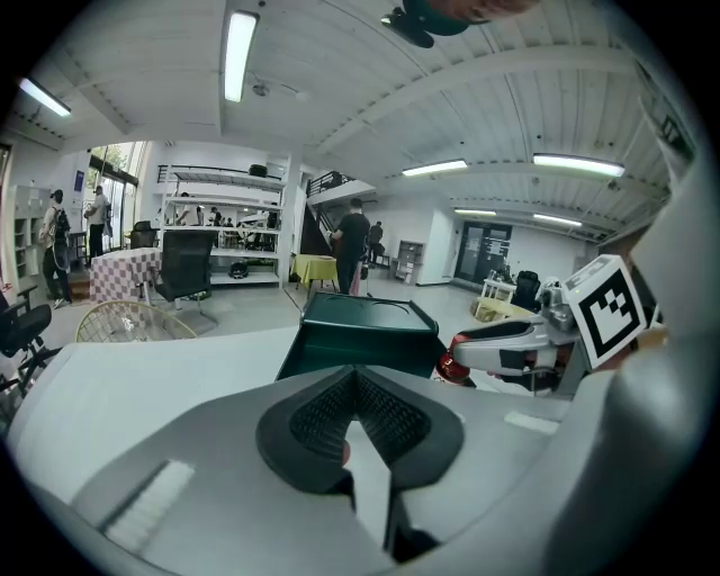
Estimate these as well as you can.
Input: Judge whether pixel <393, 167> lies more than 1.5m away from the camera. Yes or no?
Output: Yes.
Input: which is nearer, pixel <437, 288> or pixel <362, 169>
Output: Pixel <362, 169>.
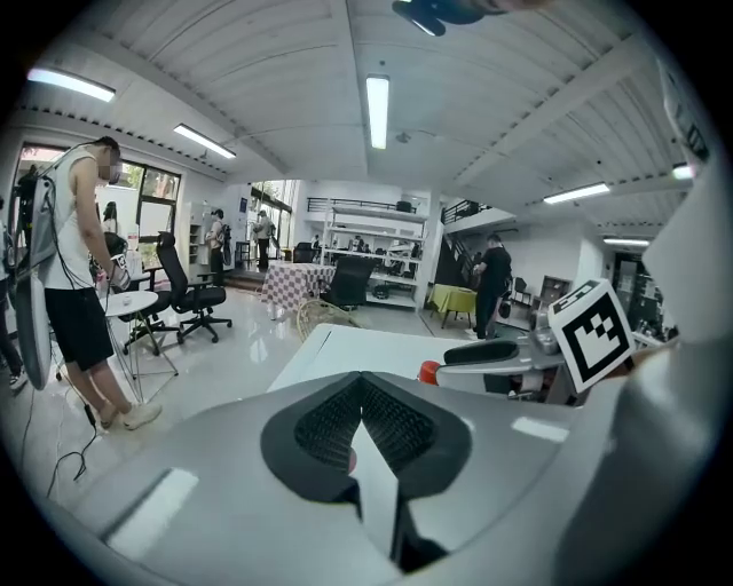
Input: Judge whether pixel <397, 198> lies more than 4m away from the camera. Yes or no?
Output: Yes.
Input: which is nearer, pixel <325, 193> or pixel <400, 206>
Output: Pixel <400, 206>.
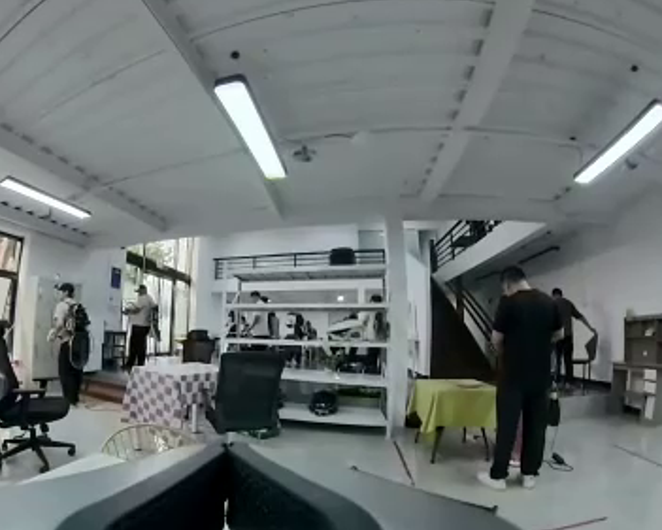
Input: Judge whether pixel <36, 263> lies more than 1m away from the camera. Yes or no?
Output: Yes.
Input: which is nearer, pixel <34, 195> or pixel <440, 195>
Output: Pixel <34, 195>.
